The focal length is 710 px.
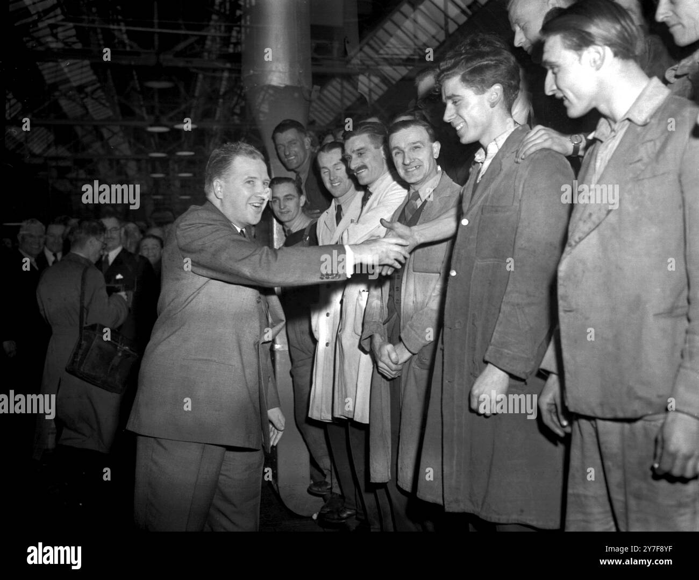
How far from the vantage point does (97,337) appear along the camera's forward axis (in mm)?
3654

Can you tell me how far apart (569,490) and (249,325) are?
1.34 metres

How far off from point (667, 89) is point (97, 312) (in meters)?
3.20

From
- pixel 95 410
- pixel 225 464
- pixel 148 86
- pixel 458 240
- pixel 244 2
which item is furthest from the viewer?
pixel 148 86

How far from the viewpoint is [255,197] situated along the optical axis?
2.79 m

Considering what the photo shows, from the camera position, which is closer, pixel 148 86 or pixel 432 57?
pixel 432 57

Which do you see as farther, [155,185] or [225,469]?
[155,185]

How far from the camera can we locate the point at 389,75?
5.48m

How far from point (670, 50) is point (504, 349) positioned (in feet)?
3.77

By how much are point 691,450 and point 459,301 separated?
868mm

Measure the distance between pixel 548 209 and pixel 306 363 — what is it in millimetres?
2274

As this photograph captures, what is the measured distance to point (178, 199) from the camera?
1033 inches

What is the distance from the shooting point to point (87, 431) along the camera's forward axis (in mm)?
4090

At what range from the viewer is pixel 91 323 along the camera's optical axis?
394cm

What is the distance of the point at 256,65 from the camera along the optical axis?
4.21 m

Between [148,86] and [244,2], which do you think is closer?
[244,2]

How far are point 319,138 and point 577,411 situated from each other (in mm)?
3146

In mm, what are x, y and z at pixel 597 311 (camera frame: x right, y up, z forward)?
(639, -56, 1830)

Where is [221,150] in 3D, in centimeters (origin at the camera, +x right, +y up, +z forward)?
(-51, 55, 282)

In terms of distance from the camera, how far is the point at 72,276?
13.3ft

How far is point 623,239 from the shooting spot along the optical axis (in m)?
1.77

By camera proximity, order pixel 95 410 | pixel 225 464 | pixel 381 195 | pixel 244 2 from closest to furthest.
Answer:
pixel 225 464
pixel 381 195
pixel 95 410
pixel 244 2

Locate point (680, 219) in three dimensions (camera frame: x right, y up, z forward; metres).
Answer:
(0.79, 0.17, 1.69)
